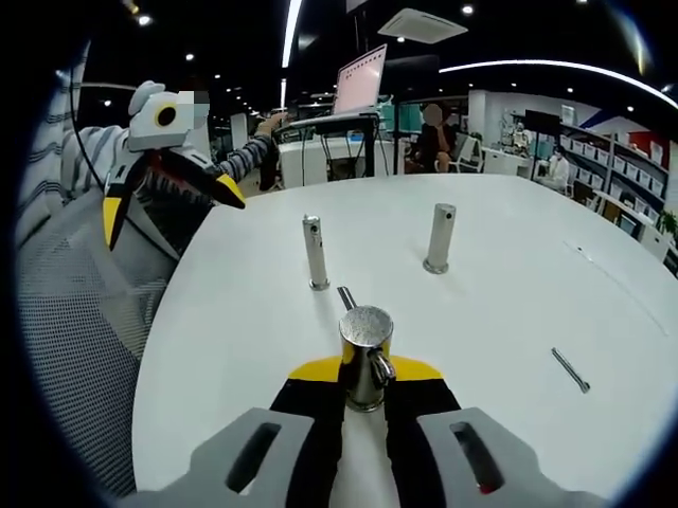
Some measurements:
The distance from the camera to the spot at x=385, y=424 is 95 mm.
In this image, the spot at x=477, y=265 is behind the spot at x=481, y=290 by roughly 35 mm.
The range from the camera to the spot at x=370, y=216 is 332 mm.
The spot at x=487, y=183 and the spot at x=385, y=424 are 683 mm apart.
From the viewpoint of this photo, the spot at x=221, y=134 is 4262 mm away.
